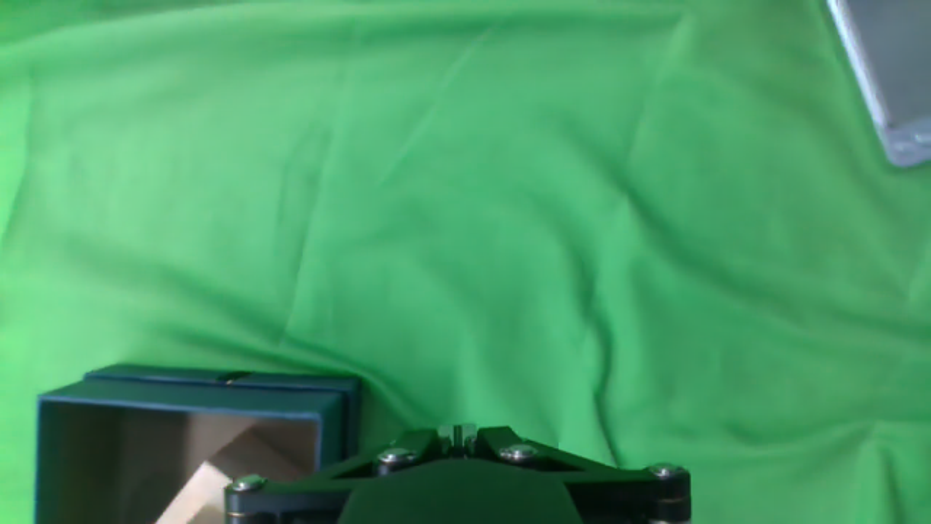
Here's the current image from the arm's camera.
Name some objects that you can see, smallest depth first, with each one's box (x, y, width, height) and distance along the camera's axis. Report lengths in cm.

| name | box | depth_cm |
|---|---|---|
| beige wooden block | [157, 429, 146, 95] | 33.7 |
| green cloth | [0, 0, 931, 524] | 39.6 |
| dark blue box | [36, 365, 325, 159] | 39.9 |

